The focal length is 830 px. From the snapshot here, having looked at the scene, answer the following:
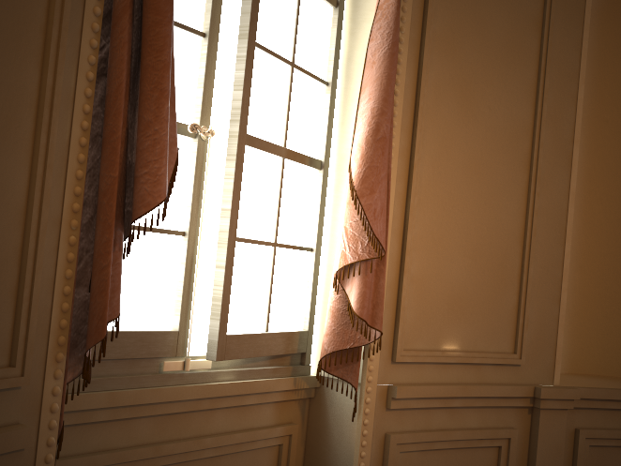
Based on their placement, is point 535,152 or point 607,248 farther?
point 607,248

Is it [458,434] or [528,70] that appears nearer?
[458,434]

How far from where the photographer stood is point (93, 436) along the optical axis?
93.3 inches

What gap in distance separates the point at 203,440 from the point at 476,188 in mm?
1465

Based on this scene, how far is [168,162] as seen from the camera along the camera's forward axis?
6.60 feet

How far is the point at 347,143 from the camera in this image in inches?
125

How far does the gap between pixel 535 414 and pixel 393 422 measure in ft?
2.43

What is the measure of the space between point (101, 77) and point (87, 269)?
19.0 inches

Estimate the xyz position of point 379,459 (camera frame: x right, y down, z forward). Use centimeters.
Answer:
(25, 84, 305)

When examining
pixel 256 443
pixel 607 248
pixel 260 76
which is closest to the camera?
pixel 260 76

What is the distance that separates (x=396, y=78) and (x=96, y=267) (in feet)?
4.94

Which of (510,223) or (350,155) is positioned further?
(510,223)

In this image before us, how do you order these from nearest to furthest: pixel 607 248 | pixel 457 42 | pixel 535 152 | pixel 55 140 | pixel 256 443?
pixel 55 140 < pixel 256 443 < pixel 457 42 < pixel 535 152 < pixel 607 248

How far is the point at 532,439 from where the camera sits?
347 centimetres

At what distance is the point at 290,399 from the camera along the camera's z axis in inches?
121

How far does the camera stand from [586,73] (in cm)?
414

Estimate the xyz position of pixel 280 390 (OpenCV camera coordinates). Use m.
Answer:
(-0.11, 0.56, 2.96)

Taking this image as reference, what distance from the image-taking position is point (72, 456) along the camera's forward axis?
2310 mm

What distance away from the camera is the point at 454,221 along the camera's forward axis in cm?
326

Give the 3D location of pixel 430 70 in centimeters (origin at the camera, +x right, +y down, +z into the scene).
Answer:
(46, -62, 316)

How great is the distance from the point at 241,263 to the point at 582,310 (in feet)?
7.09

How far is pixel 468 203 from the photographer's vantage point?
3.30 meters

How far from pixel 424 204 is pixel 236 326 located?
3.01ft
